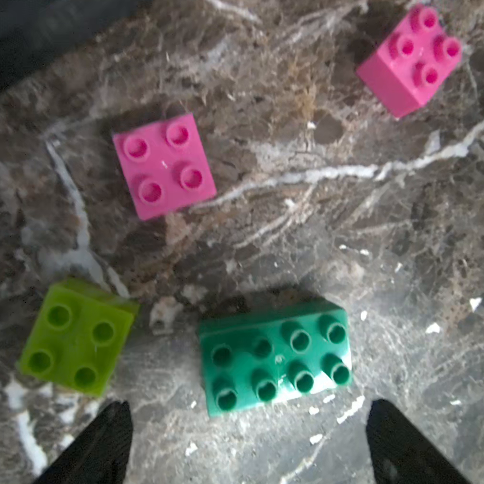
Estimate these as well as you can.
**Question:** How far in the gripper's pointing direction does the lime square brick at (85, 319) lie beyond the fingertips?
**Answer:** Roughly 3.1 centimetres.

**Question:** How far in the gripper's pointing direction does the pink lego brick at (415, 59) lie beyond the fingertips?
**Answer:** Roughly 9.9 centimetres.

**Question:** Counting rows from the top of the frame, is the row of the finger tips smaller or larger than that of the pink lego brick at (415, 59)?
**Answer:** Larger.

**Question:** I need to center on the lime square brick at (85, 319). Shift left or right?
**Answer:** Left.

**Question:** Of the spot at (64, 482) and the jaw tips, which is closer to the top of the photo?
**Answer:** The jaw tips.

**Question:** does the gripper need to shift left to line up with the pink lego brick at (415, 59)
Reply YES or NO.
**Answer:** NO.

